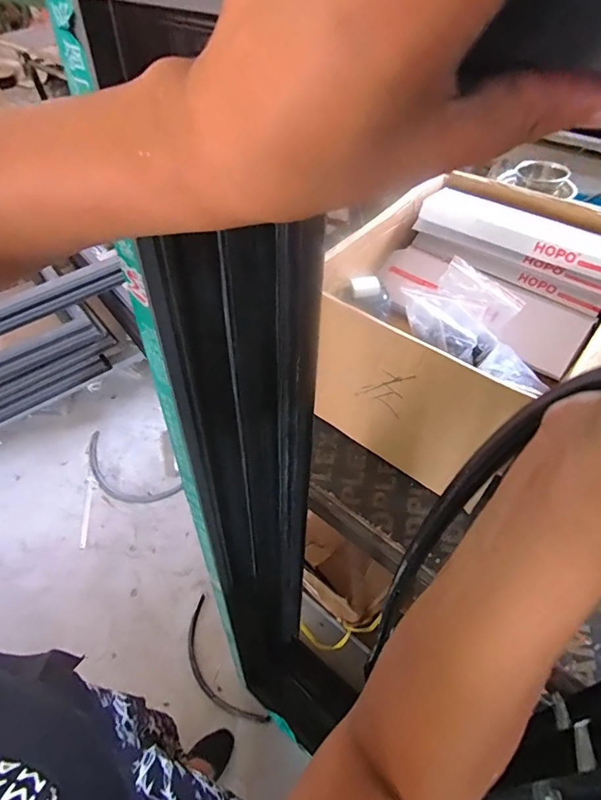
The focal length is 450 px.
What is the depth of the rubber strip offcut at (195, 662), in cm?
129.7
